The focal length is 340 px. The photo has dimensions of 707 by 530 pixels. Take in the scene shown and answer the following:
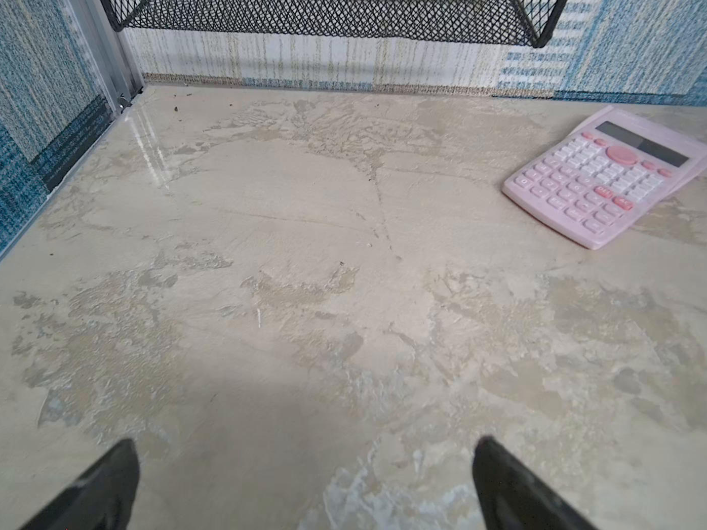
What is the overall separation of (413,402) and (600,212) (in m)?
0.18

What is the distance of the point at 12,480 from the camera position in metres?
0.13

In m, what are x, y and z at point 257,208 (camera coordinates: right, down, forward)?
(-0.071, -0.038, 0.238)

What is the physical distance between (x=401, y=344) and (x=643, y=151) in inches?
9.78

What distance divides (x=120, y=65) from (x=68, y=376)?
0.34 metres

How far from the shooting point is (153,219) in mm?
222

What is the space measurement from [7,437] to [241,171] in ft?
0.67

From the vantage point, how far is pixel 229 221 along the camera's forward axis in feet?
0.75

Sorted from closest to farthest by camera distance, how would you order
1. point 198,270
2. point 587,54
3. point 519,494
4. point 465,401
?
point 519,494, point 465,401, point 198,270, point 587,54

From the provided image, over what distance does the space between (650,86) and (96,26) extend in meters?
0.59

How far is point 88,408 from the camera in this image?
14.8 centimetres

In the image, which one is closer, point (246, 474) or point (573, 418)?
point (246, 474)

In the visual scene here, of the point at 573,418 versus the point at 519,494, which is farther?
the point at 573,418

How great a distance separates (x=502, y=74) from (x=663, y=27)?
0.14 metres

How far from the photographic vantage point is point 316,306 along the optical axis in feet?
0.64

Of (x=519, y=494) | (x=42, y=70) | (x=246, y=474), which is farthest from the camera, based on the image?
(x=42, y=70)

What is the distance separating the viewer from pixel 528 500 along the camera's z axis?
8.4 centimetres

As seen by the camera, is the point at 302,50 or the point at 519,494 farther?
the point at 302,50

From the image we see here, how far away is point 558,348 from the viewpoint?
19.7 cm

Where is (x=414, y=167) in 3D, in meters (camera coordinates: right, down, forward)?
(0.047, -0.074, 0.281)

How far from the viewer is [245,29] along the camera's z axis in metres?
0.25

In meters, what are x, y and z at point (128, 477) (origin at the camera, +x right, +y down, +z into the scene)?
(-0.058, 0.051, 0.081)

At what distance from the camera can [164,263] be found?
7.95 inches
